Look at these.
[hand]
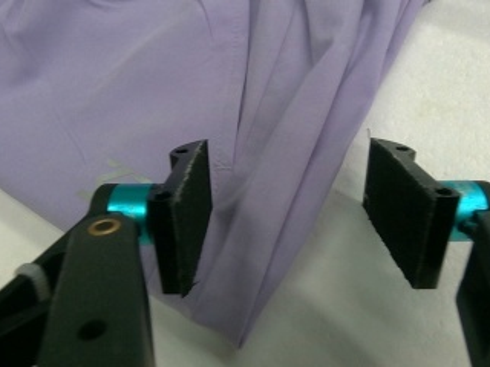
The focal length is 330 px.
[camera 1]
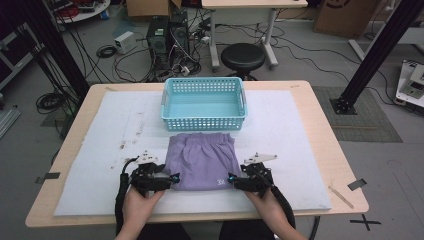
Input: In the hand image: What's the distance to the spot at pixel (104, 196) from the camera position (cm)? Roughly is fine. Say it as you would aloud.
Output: Eight centimetres.
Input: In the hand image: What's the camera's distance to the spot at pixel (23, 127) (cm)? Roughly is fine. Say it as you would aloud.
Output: Thirteen centimetres.
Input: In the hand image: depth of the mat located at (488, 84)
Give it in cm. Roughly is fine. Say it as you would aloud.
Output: Twelve centimetres.
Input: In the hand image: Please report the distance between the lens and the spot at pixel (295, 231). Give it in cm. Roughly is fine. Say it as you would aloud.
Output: Nine centimetres.
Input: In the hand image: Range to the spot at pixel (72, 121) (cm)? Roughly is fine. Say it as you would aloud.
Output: Thirteen centimetres.
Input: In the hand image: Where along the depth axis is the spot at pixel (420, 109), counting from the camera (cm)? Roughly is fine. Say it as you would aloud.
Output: Twelve centimetres.
